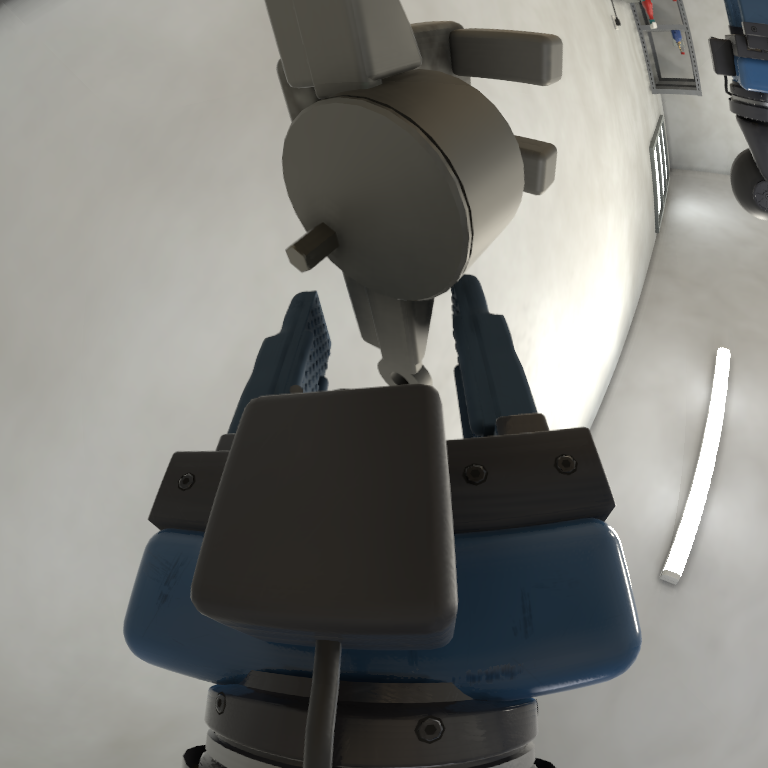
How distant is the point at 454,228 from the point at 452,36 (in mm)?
112

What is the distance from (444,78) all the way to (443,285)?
2.15 inches

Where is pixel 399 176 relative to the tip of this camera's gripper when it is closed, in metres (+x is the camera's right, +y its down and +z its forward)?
(0.002, -0.014, -0.082)

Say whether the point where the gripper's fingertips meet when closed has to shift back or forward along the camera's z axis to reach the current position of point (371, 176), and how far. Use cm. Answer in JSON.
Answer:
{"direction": "back", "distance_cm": 7.7}

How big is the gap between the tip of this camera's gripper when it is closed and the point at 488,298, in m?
0.556

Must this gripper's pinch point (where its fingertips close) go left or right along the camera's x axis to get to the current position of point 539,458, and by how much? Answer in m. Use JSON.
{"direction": "right", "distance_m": 0.028}

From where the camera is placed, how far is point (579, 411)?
1.321 meters

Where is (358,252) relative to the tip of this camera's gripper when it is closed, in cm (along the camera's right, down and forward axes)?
(-0.9, -0.7, -5.1)

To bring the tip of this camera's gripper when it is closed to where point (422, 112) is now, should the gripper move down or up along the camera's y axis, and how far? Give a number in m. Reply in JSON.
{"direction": "up", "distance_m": 0.026}

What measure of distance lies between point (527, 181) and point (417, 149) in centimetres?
10.7

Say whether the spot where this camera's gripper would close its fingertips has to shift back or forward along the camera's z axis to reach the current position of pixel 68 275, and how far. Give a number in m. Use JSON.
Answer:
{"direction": "forward", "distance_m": 0.074}

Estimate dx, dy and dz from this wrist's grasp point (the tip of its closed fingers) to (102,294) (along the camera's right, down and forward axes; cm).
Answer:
(-23.6, -4.5, 10.0)

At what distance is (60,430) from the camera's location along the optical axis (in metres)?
0.249

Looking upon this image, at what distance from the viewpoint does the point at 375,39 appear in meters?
0.060

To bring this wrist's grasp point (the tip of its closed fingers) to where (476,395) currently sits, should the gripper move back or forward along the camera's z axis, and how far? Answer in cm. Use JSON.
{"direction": "back", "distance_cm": 5.9}

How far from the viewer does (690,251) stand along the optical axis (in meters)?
1.995

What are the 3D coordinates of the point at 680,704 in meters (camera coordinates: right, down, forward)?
(0.950, 1.027, 0.654)

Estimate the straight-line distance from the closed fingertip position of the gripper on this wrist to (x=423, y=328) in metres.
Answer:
0.021

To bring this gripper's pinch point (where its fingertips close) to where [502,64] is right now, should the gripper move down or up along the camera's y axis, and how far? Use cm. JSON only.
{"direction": "up", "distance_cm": 9.4}

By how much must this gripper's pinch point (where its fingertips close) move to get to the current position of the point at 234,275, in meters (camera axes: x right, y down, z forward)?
(-0.144, -0.074, 0.184)
